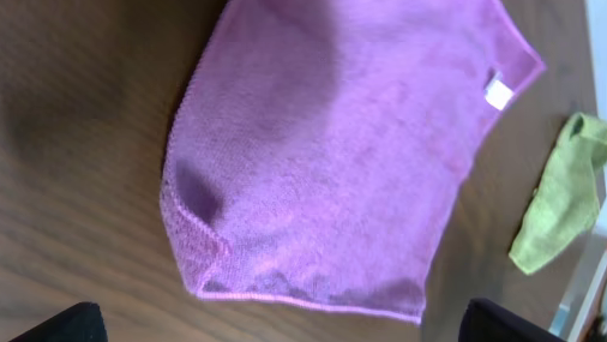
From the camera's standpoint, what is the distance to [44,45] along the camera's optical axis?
0.461ft

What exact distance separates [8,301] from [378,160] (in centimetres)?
23.5

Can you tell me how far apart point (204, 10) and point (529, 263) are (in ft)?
1.92

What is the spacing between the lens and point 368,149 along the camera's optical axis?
281mm

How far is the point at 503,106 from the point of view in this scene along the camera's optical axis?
412 millimetres

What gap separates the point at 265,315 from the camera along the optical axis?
10.01 inches

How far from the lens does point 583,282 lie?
3.523 feet

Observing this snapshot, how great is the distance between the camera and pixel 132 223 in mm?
180

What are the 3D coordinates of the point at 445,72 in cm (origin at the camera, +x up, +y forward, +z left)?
(8.0, 32.7, -11.4)

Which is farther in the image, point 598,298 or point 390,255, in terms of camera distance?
point 598,298

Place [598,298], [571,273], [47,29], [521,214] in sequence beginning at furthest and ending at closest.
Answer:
[598,298] > [571,273] > [521,214] > [47,29]

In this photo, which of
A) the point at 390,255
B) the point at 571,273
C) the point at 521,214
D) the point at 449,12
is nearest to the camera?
the point at 449,12

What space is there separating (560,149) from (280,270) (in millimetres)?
510

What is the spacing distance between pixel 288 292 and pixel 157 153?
12.7 cm

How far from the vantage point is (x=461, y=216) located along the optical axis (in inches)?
16.53

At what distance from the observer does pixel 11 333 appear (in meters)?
0.15

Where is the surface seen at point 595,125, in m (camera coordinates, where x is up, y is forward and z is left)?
(0.065, 0.588, -0.417)

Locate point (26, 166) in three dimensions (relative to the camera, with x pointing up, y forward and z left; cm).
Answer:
(0.2, 14.5, 10.9)

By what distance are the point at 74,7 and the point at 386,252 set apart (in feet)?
0.91

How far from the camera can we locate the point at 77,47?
148mm

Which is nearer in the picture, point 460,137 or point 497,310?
point 497,310

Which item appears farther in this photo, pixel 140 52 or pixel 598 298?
pixel 598 298

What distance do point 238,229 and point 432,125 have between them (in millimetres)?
196
